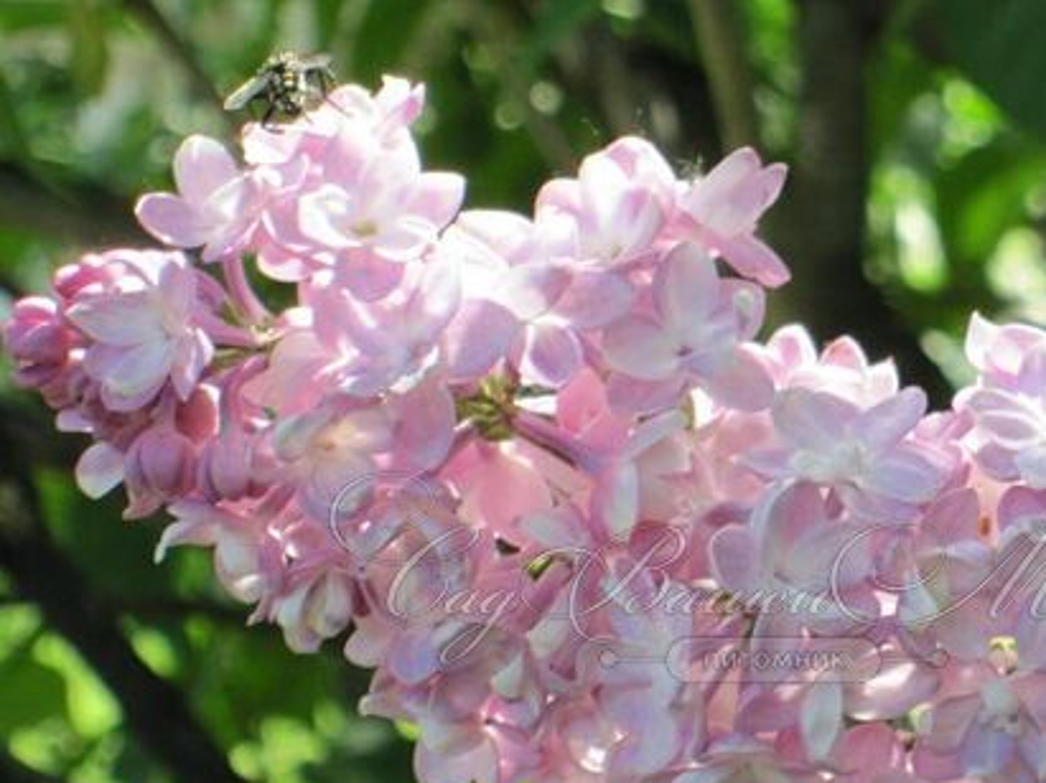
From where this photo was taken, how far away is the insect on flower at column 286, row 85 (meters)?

roughly 0.414 m

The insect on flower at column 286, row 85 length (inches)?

roughly 0.5 in

